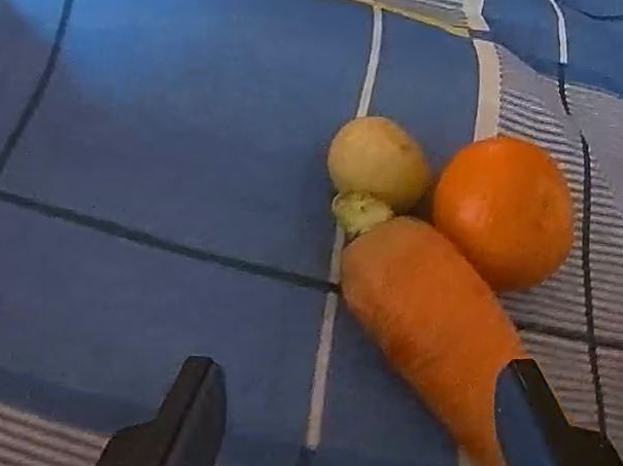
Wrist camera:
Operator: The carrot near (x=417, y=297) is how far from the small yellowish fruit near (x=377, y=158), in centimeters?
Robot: About 3.9 cm.
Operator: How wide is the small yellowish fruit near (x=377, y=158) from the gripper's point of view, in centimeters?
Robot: About 2.8 cm.
